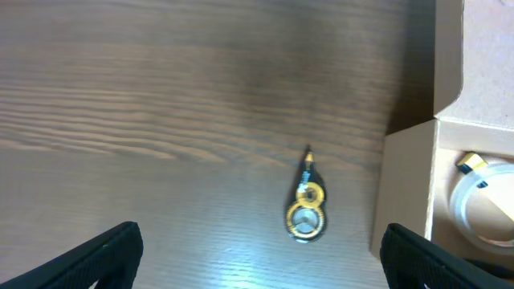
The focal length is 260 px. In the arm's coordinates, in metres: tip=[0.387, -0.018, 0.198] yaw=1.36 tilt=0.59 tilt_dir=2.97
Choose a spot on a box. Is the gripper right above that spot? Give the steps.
Box: pixel (471, 125)
Going straight down, the gripper lands at: (263, 198)
Error right in the image: about 0.170 m
Error up in the image: about 0.065 m
Image right, in the arm's axes = (cos(yaw), sin(yaw)) = (cos(1.36), sin(1.36)) = (0.209, 0.978)
Image up, in the arm's axes = (-sin(yaw), cos(yaw)) = (-0.978, 0.209)
Move = error right * image right + error up * image up = 0.170 * (0.209, 0.978) + 0.065 * (-0.978, 0.209) = (-0.028, 0.180) m
New position = tip + move = (0.387, -0.018) + (-0.028, 0.180) = (0.359, 0.162) m
Distance to move = sqrt((-0.028)^2 + 0.180^2) = 0.182 m
Lined up (within 0.02 m)? 0.182 >= 0.02, so no
